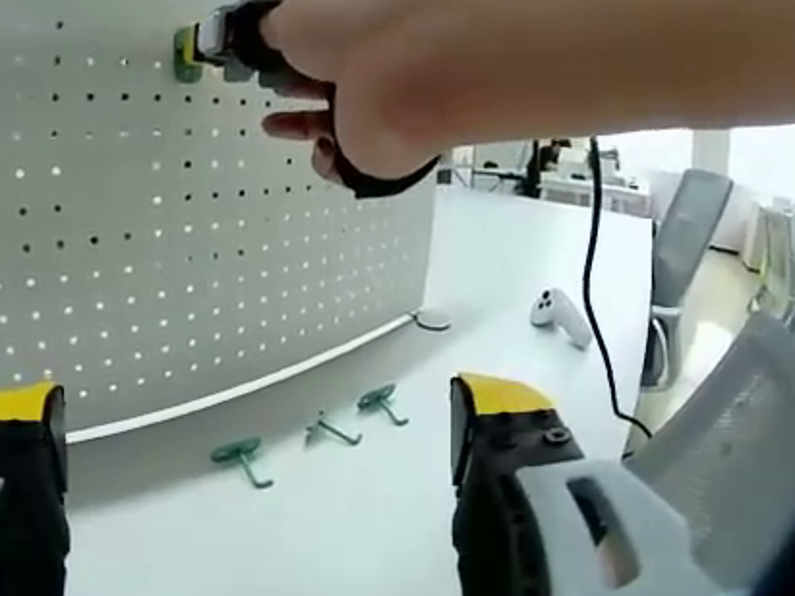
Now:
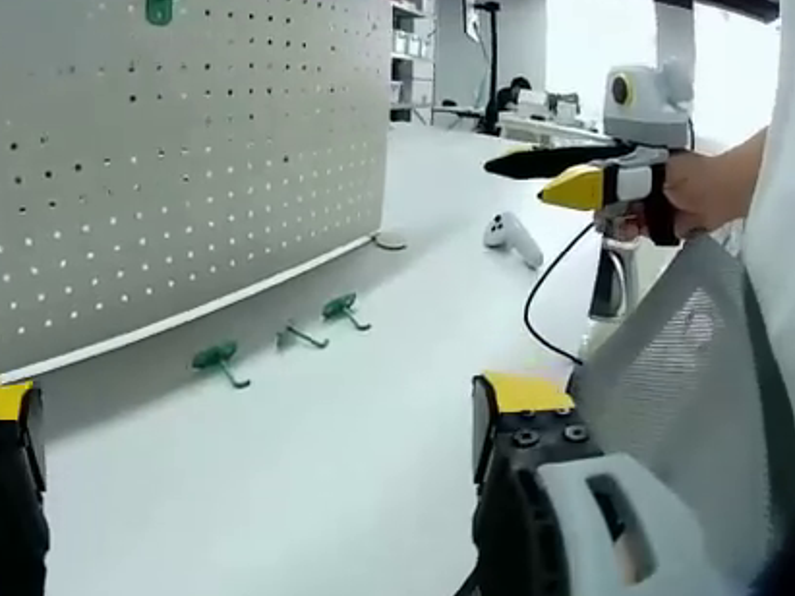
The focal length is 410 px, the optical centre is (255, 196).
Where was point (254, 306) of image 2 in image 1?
[283, 397]
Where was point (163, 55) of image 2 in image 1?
[194, 118]
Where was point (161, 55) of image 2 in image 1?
[192, 118]
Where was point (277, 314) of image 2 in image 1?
[308, 407]
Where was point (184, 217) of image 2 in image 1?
[211, 297]
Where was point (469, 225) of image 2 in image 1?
[515, 301]
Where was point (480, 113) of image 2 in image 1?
[522, 174]
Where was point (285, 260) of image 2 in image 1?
[320, 343]
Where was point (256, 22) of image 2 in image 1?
hidden
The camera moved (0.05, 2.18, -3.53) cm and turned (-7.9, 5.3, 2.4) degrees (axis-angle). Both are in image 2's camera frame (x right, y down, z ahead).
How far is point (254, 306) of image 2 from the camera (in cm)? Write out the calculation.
In image 1: (283, 397)
Lens distortion: too large to triangulate
Depth by eye: about 44.8 cm
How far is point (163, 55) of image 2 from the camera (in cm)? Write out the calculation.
In image 1: (194, 118)
Lens distortion: too large to triangulate
Depth by eye: about 33.4 cm
